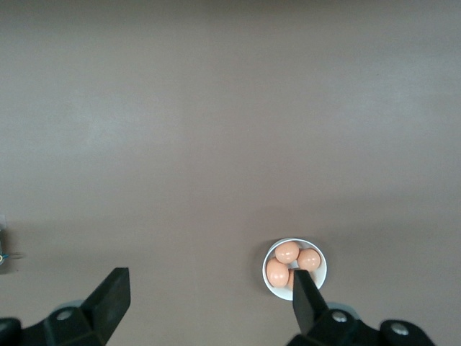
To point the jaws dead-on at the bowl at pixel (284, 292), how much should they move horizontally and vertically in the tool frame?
right 11.0 cm, down 20.0 cm
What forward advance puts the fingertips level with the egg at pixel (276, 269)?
roughly 33.2 cm
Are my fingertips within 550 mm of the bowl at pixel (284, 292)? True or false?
true
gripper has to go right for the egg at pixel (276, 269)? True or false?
true
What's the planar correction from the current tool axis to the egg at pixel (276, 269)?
right 9.5 cm, down 15.6 cm
